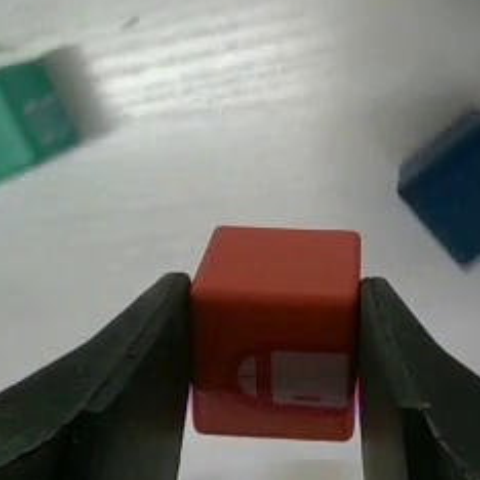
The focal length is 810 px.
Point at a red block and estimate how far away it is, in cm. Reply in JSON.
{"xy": [275, 300], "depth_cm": 13.3}
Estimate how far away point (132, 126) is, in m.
0.25
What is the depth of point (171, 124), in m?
0.25
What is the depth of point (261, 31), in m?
0.23
